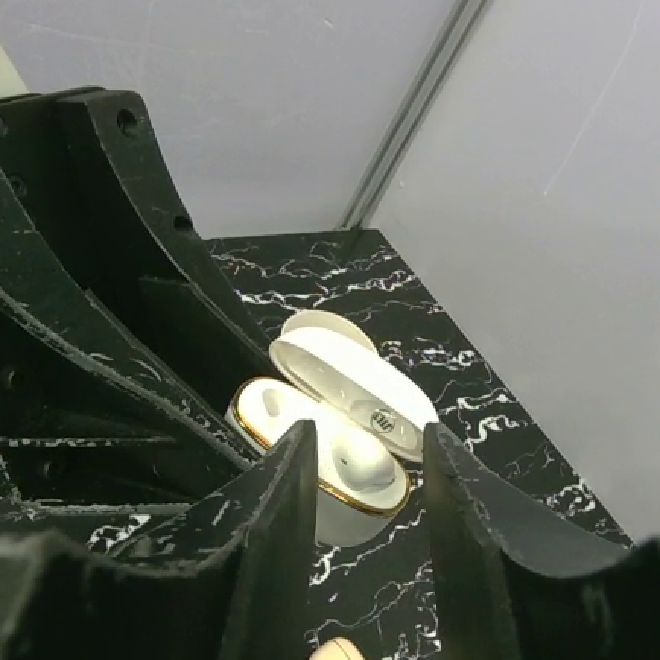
Q1. gap between jaw tips and the earbud at pixel (364,463) in meters?
A1. 0.009 m

Q2. how far do the fingers have to go forward to get to the charging case at pixel (344,387)
(Unit: meters)
A2. 0.014 m

Q3. lateral offset of the charging case at pixel (344,387) from the gripper fingers in meters?
A3. left 0.006 m

